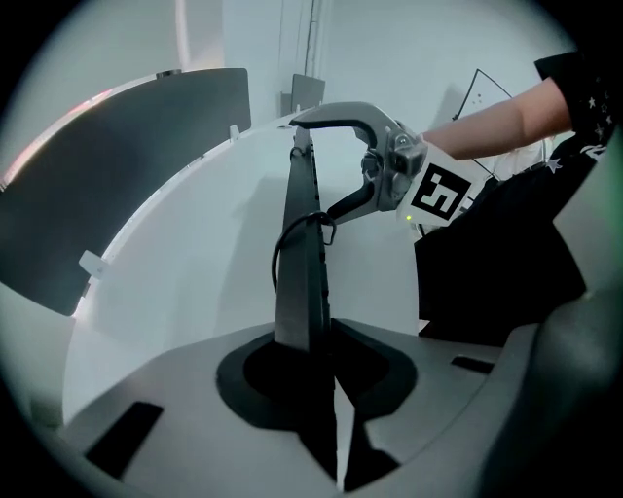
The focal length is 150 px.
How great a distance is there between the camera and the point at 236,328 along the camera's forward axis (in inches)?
5.71

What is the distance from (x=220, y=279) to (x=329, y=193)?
25.0 centimetres

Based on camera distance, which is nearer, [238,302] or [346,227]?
[238,302]

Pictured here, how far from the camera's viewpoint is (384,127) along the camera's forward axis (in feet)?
0.385

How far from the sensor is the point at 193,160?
0.306 meters

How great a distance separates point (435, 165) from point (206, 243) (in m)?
0.304

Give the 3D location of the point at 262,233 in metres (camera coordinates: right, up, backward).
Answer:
(-0.075, 0.022, -0.218)

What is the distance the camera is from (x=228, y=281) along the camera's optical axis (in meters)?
0.173

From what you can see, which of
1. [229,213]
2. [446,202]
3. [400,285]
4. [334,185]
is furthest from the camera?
[334,185]

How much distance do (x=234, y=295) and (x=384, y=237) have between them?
0.248m

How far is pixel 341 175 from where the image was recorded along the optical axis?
1.106ft

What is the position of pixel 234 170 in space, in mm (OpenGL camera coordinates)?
(-189, 191, -311)

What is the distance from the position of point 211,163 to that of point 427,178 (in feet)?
1.561

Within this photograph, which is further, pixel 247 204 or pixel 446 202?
pixel 247 204

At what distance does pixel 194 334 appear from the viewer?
0.433 ft

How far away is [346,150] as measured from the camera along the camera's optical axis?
1.447ft

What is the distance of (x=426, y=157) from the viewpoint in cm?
10.4
